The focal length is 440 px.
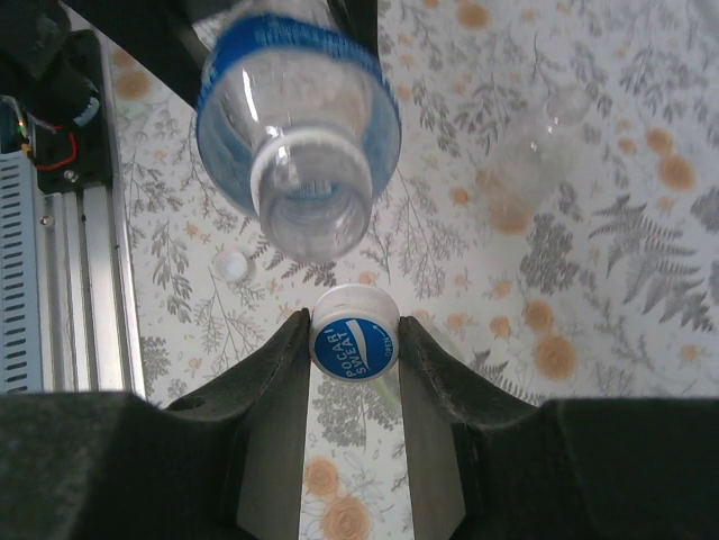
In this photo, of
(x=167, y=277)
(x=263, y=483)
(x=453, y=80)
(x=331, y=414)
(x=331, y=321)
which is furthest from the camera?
(x=453, y=80)

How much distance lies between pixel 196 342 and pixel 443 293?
23.8 cm

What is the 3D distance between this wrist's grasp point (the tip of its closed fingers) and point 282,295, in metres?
0.286

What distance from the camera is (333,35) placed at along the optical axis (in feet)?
0.406

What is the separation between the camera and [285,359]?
0.102 m

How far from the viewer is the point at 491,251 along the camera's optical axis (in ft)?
1.451

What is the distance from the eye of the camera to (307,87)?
11.7 cm

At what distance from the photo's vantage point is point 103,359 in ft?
1.326

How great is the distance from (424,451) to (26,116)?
57.4cm

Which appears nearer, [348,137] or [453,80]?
[348,137]

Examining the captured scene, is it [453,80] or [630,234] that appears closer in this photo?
[630,234]

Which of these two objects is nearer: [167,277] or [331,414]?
[331,414]

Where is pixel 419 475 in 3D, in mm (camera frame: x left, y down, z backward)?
(-13, 47, -100)

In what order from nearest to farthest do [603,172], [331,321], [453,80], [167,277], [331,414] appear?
[331,321] → [331,414] → [167,277] → [603,172] → [453,80]

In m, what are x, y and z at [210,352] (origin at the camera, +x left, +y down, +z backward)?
(0.140, 0.078, -0.408)

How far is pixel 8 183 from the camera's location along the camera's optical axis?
45.4 centimetres

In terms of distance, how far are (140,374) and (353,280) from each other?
0.213 metres

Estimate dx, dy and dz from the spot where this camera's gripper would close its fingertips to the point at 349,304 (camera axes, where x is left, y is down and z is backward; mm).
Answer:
(2, -8, 14)

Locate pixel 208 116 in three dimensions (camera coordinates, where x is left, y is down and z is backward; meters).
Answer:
(0.043, -0.043, -0.125)

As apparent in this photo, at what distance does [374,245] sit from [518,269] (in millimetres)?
145

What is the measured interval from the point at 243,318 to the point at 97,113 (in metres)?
0.280

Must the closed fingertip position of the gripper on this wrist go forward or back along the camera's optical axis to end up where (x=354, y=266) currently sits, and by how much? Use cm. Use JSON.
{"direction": "forward", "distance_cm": 28.6}

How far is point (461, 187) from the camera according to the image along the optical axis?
1.519ft

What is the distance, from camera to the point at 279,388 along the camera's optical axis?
0.087m

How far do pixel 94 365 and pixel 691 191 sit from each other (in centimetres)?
62.5

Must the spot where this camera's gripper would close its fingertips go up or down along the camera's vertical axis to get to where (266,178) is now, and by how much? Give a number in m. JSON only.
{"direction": "up", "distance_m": 0.042}

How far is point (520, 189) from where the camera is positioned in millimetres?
461
